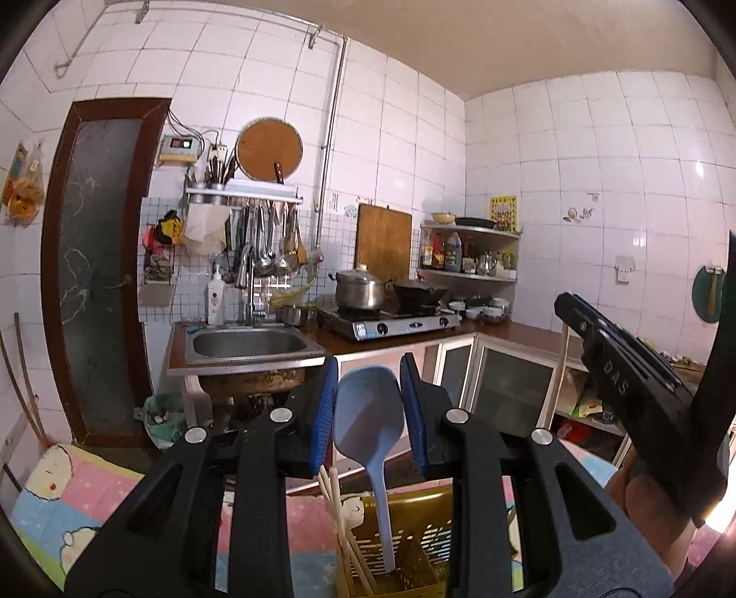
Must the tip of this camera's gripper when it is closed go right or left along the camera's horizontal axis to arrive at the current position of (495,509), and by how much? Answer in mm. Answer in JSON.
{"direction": "right", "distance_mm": 27}

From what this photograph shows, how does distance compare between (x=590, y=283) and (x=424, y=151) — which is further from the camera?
(x=424, y=151)

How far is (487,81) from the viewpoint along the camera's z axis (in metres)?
1.766

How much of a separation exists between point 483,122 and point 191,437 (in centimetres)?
275.4

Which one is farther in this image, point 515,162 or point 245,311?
point 515,162

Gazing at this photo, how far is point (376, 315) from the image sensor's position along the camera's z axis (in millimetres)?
1351

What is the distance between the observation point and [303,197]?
1467 millimetres

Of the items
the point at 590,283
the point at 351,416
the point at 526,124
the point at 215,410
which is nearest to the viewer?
the point at 351,416

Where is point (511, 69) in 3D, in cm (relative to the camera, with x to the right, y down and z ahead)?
(112.3, -175.3, 149.0)

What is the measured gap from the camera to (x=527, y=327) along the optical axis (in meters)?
1.756

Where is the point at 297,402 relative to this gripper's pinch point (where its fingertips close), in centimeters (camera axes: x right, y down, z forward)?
(-2.3, 0.2, -4.2)

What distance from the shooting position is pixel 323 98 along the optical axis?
4.671 ft

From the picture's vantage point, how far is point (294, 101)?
1328 millimetres

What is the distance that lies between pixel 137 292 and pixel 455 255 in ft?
6.464

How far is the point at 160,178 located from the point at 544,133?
2514 mm

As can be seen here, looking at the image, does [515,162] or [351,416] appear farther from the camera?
[515,162]

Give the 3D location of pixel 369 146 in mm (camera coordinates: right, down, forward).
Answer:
(11, -941, 1668)

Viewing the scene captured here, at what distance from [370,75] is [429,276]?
5.082 feet

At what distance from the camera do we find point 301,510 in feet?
1.007

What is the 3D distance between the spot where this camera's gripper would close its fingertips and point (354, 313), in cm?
121.5

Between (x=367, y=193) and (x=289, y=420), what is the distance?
1760 mm

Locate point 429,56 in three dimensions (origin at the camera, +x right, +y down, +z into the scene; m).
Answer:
(0.468, -1.803, 1.570)

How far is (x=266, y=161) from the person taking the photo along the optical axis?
4.255ft

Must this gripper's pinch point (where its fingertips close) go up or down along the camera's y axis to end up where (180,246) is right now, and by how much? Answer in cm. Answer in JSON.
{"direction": "up", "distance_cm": 25.4}

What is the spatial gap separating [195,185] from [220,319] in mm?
648

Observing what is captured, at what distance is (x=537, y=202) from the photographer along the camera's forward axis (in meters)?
1.743

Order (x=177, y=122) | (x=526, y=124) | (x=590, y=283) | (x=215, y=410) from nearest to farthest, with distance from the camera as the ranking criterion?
1. (x=177, y=122)
2. (x=215, y=410)
3. (x=590, y=283)
4. (x=526, y=124)
